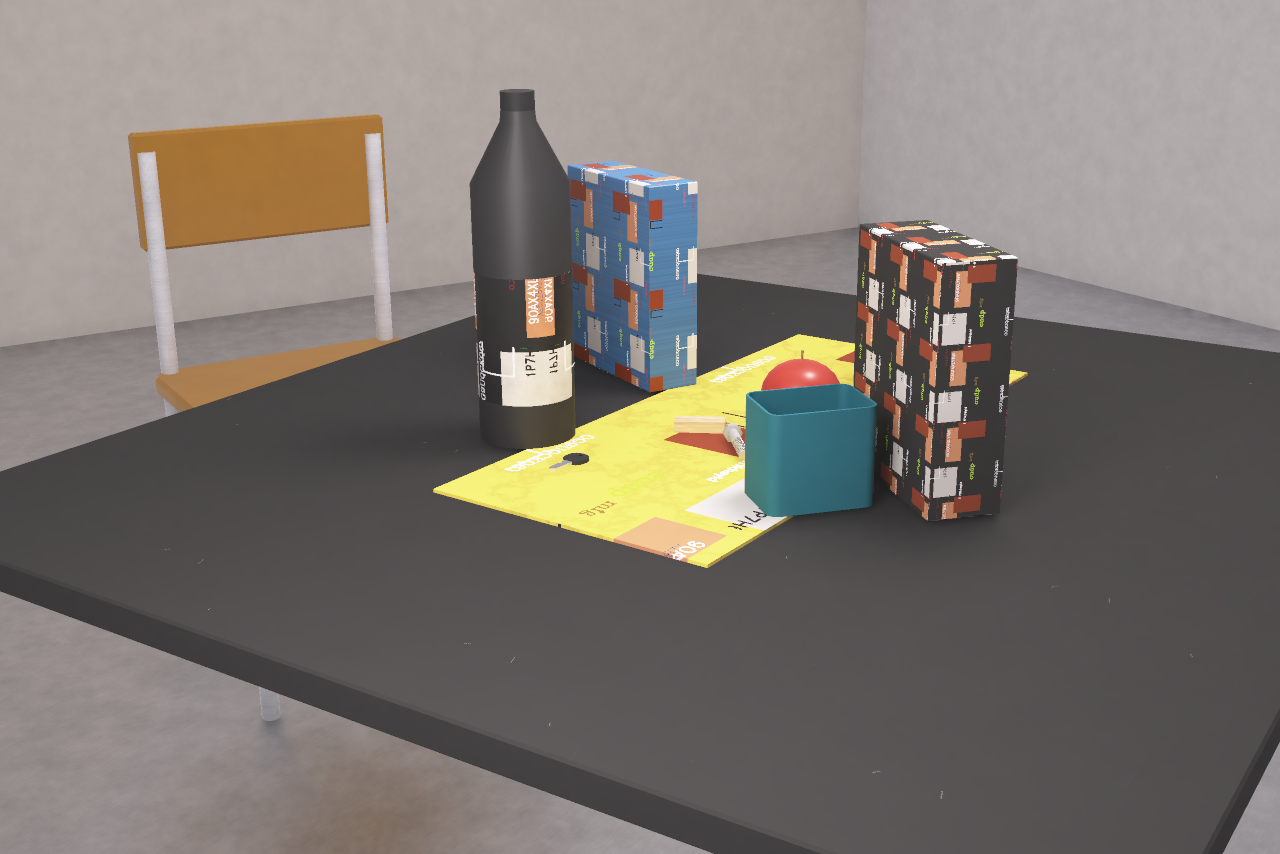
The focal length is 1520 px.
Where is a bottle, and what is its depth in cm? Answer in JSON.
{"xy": [523, 284], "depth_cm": 131.9}
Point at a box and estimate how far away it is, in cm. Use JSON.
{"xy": [635, 273], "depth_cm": 150.9}
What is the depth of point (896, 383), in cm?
122.9
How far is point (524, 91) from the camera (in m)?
1.304
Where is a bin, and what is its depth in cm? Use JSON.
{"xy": [809, 449], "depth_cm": 119.6}
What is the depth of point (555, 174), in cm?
131.2
